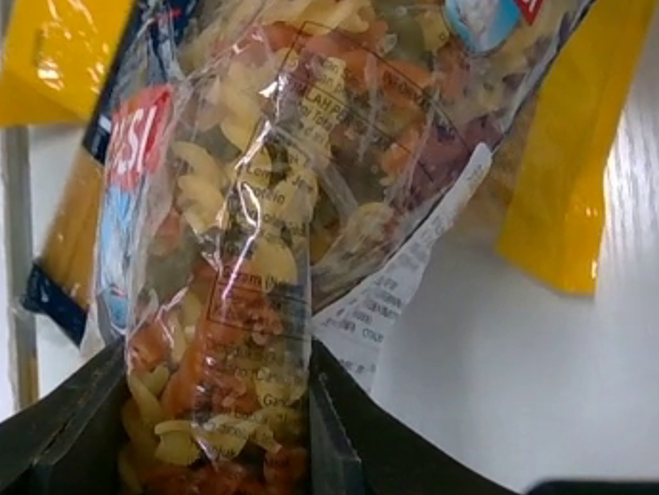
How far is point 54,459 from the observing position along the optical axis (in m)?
0.079

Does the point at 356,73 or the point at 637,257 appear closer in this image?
the point at 356,73

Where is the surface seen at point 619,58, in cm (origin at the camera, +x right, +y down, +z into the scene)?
(10.1, -6.6, 27.5)

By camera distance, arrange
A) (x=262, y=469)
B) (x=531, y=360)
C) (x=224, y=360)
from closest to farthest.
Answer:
1. (x=262, y=469)
2. (x=224, y=360)
3. (x=531, y=360)

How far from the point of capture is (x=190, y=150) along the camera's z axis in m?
0.121

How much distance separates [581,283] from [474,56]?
168 mm

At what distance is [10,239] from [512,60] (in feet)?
1.027

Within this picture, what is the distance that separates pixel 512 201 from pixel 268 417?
197 mm

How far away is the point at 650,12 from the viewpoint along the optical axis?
277 mm

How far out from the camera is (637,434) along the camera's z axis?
286 mm

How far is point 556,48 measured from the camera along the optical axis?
0.148m

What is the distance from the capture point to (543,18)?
5.51 inches

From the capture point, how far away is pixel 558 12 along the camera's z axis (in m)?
0.143

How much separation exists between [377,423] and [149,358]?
0.124ft

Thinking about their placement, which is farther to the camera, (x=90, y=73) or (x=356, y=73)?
(x=90, y=73)

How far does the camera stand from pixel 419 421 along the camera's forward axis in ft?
1.024

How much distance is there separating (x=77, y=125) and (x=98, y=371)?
280 millimetres

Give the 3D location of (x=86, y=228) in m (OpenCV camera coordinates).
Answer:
(-0.104, -0.008, 0.313)

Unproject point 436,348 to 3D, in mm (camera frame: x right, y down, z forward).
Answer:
(43, 41, 311)

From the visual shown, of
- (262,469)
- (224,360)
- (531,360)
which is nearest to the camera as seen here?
(262,469)

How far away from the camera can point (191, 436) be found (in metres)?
0.099

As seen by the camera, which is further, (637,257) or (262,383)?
(637,257)

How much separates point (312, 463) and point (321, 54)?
0.066 metres
